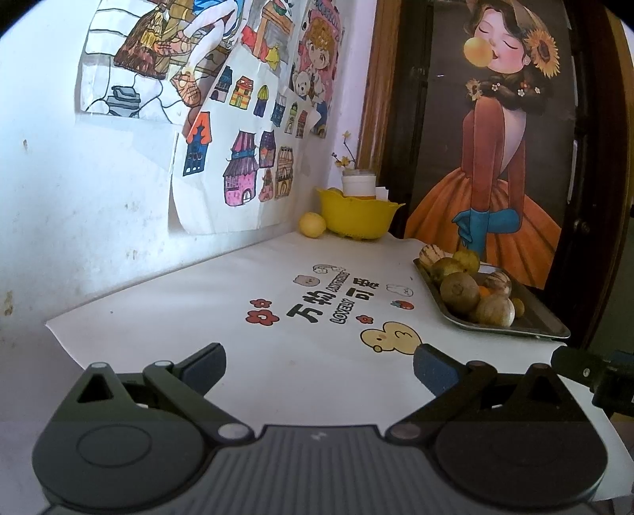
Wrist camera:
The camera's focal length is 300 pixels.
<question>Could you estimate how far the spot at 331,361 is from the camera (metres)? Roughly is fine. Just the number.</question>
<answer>0.23</answer>
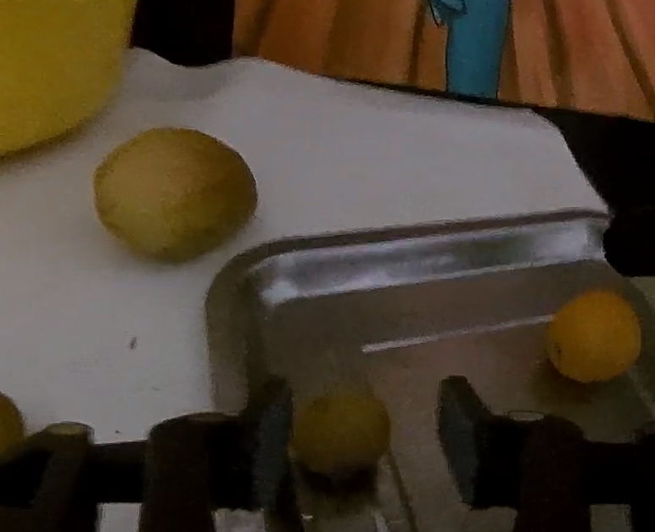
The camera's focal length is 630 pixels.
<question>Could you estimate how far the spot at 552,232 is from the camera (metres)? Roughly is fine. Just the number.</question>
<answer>0.28</answer>
